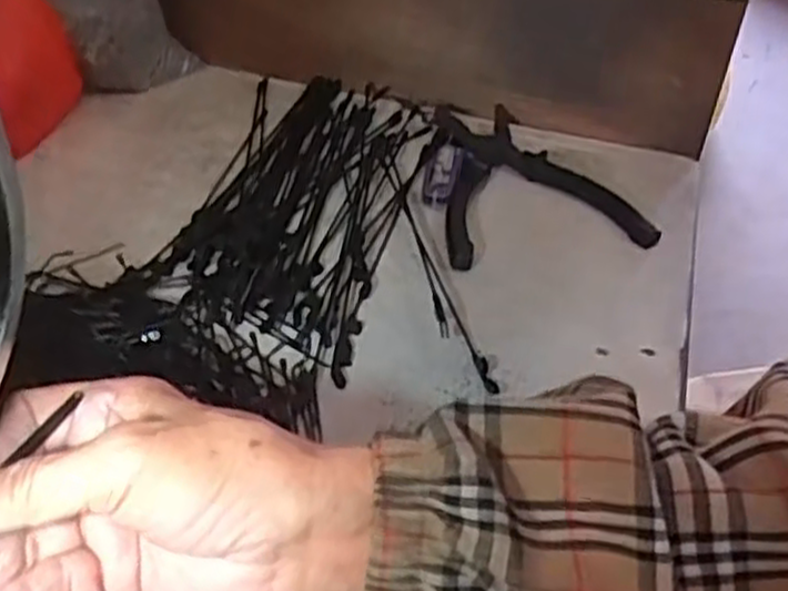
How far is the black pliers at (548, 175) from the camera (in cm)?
54.6
